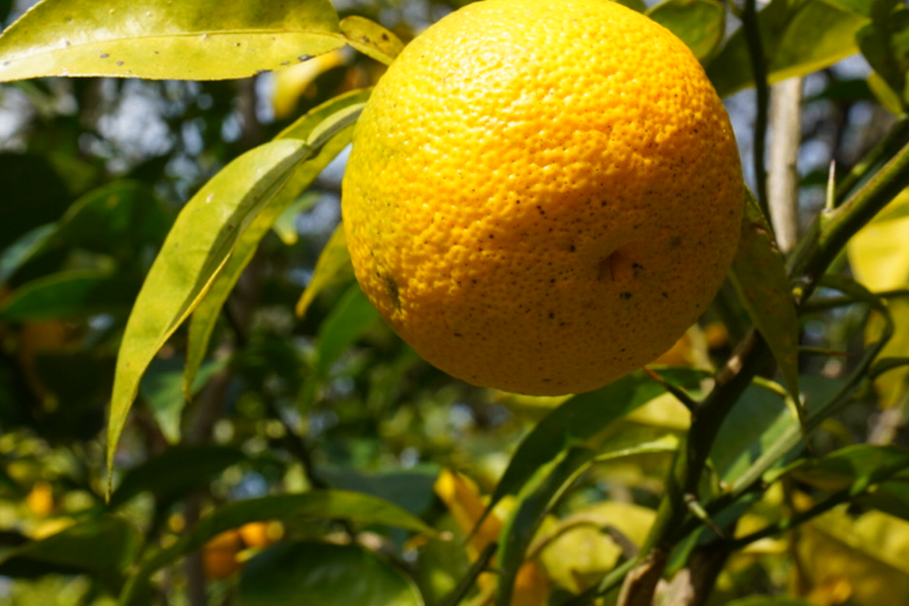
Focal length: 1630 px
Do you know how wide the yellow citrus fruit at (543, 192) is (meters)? Maybe 0.072 m.
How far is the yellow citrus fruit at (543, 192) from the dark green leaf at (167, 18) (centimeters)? My estimate is 7.7 cm.
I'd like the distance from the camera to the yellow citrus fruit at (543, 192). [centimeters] About 29.3 cm from the camera.
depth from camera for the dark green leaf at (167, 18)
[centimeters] 30.5 cm, roughly.
